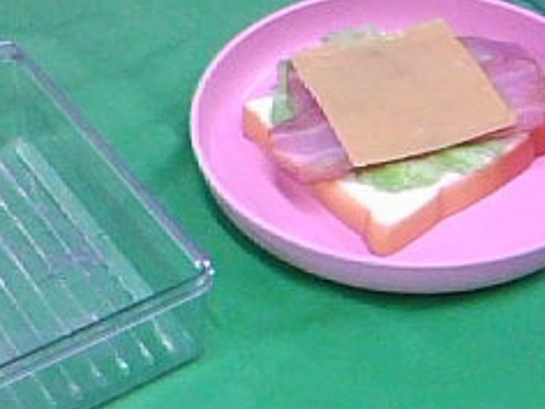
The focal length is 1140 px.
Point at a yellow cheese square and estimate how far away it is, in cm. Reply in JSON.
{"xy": [407, 93], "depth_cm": 54.0}
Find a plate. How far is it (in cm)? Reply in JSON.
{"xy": [529, 222], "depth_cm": 52.3}
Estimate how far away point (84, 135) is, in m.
0.50
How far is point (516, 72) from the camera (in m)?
0.55
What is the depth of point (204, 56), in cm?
62.0
